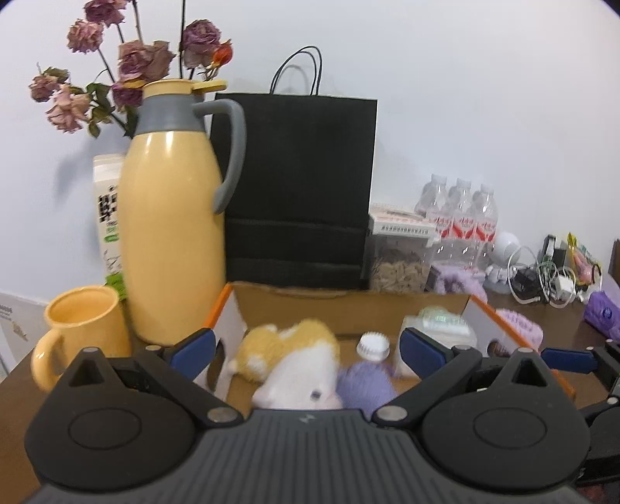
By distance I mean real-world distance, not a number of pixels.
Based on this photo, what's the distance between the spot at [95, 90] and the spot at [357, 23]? ~50.0 cm
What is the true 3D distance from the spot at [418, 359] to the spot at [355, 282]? ~35.1 cm
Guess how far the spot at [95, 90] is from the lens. ~31.6 cm
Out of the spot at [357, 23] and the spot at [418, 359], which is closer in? the spot at [418, 359]
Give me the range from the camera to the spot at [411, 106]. ~49.0 cm
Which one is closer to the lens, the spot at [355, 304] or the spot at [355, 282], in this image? the spot at [355, 304]
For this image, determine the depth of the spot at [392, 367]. ~31.0 cm
